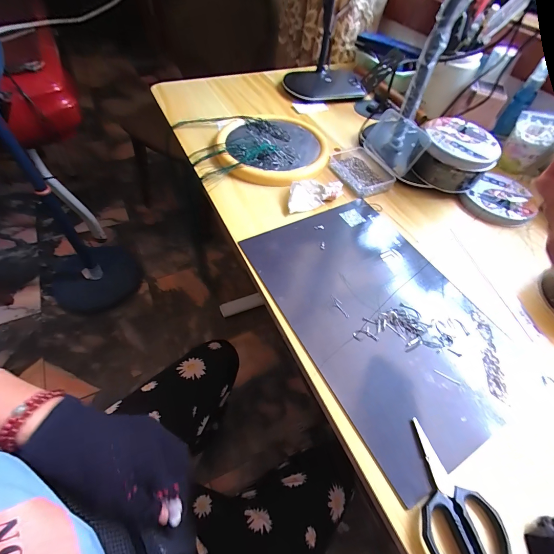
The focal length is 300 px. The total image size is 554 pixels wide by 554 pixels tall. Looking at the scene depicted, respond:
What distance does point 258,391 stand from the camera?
103.0 cm

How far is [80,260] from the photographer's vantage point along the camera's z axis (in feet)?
4.19

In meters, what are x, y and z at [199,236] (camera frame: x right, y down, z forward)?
(-0.376, -0.197, 1.437)

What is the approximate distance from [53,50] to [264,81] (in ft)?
2.27

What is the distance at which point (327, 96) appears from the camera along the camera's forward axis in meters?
0.63

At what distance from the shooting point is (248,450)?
97.8 cm

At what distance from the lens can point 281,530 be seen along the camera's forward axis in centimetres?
44.1

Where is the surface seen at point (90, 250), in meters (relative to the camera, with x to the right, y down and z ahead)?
(-0.851, -0.120, 1.352)

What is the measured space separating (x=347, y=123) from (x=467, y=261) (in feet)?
1.31

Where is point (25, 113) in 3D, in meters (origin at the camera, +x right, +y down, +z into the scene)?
(-0.699, -0.454, 0.825)

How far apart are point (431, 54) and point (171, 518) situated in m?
0.61

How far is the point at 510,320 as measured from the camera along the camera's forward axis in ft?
1.10

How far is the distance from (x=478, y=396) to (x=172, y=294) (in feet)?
3.78

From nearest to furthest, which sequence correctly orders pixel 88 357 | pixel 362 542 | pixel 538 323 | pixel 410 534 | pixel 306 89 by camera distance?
1. pixel 410 534
2. pixel 538 323
3. pixel 306 89
4. pixel 362 542
5. pixel 88 357

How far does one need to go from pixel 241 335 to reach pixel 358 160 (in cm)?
82.4

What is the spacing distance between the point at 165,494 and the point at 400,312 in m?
0.30

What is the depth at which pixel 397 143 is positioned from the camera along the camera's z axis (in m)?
0.48

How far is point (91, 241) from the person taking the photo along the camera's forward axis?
1.39 metres

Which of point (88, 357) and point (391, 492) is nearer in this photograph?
point (391, 492)

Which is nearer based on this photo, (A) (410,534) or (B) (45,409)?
(A) (410,534)

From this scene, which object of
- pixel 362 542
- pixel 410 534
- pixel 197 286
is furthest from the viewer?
pixel 197 286

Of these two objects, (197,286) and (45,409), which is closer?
(45,409)

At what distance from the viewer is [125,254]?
1.27 m
